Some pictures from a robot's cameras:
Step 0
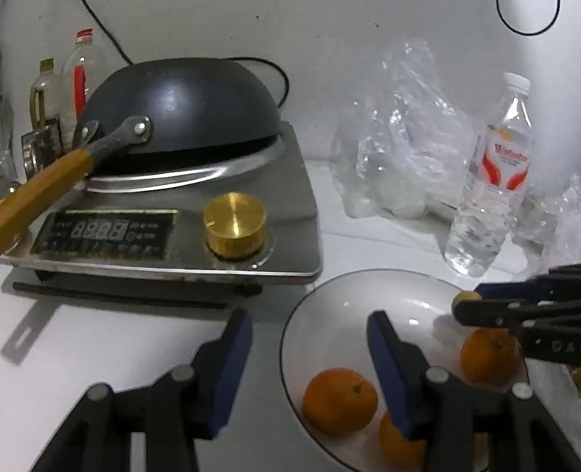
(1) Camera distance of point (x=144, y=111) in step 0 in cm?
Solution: Roughly 25.6 cm.
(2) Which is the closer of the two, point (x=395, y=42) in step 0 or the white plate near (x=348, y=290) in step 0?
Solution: The white plate near (x=348, y=290) in step 0 is closest.
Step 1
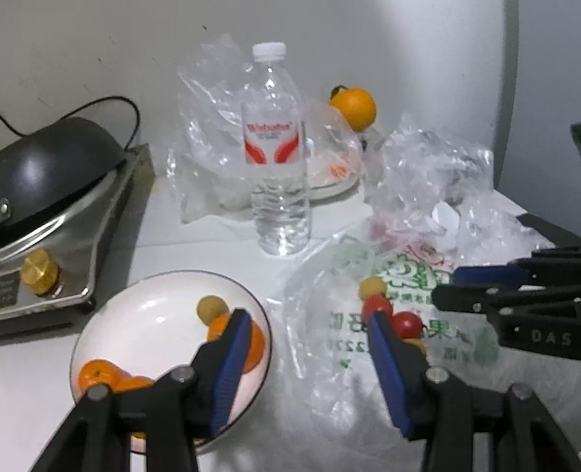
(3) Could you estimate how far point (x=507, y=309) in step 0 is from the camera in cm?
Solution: It's roughly 13.8 cm from the lens.
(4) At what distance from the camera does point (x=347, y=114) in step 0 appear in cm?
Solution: Its depth is about 49.7 cm.
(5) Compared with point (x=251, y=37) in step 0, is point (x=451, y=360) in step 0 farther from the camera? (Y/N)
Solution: N
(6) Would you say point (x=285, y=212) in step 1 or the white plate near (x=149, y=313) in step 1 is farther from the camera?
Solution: Point (x=285, y=212) in step 1 is farther.
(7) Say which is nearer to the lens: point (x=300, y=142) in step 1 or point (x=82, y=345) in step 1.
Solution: It's point (x=82, y=345) in step 1.
